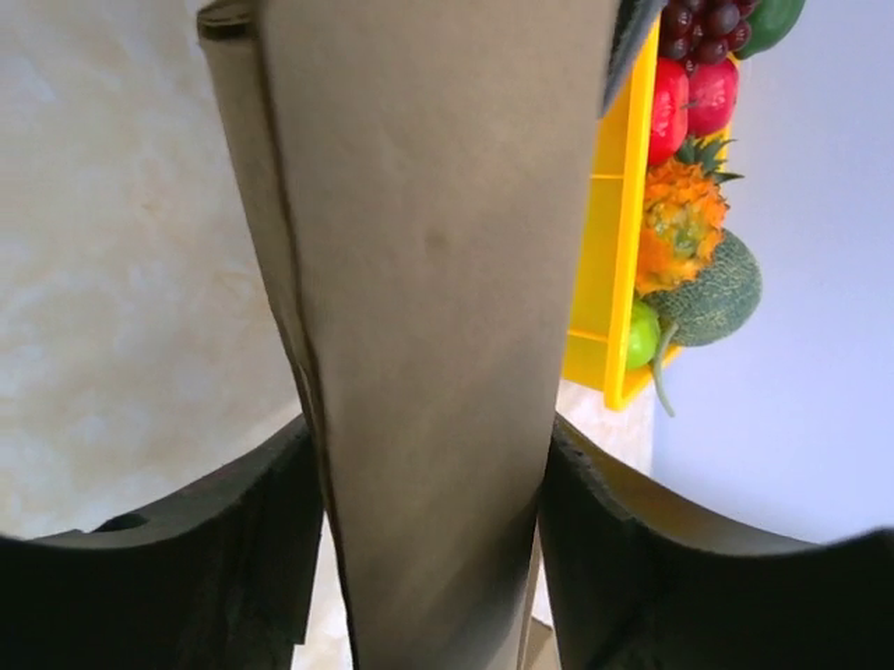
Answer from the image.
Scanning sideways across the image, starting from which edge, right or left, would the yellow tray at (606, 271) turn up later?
left
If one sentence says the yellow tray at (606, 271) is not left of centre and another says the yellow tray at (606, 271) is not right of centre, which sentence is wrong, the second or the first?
the second
